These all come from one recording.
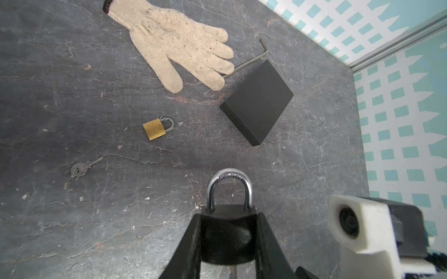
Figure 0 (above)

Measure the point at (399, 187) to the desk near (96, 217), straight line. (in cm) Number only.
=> 70.6
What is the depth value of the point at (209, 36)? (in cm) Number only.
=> 30.9
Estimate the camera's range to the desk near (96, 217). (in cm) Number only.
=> 18.8
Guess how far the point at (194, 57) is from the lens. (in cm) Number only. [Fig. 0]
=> 28.7
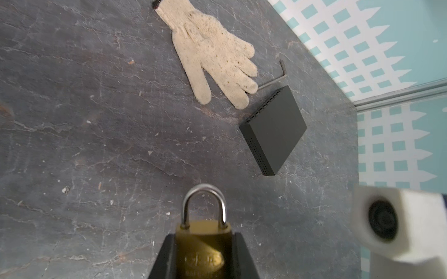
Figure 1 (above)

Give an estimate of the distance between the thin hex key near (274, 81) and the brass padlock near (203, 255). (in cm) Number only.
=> 42.3
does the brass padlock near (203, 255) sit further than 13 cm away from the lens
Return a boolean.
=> False
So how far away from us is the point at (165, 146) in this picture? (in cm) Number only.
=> 26.8
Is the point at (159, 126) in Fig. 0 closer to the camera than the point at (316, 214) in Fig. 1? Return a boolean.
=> True
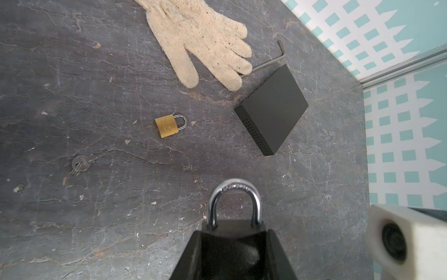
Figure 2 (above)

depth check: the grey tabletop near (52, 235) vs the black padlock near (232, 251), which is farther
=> grey tabletop
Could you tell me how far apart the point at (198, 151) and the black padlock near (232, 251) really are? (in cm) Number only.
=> 19.3
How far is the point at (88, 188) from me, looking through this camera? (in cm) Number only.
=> 19.6
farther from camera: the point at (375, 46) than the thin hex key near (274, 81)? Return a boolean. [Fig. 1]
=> True
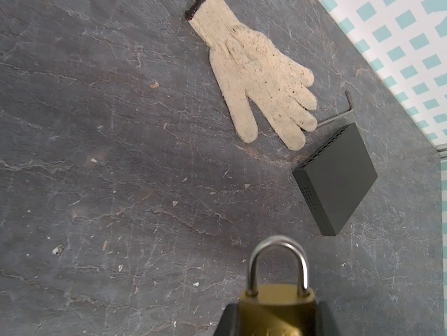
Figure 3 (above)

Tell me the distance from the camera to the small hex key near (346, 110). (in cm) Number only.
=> 47.2
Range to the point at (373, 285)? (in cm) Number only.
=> 43.0
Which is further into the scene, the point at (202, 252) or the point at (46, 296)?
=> point at (202, 252)
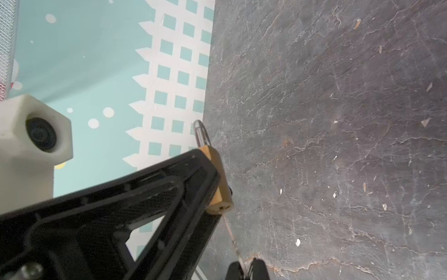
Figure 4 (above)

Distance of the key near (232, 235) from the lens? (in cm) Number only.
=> 36.9
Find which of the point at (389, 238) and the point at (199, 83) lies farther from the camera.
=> point at (199, 83)
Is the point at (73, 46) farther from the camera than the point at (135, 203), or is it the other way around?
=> point at (73, 46)
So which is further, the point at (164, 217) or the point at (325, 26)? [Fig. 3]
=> point at (325, 26)
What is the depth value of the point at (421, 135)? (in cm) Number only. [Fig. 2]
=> 50.0
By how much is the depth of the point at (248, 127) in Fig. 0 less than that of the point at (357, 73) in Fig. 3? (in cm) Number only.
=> 23.4
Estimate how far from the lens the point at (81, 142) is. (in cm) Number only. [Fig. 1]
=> 20.4
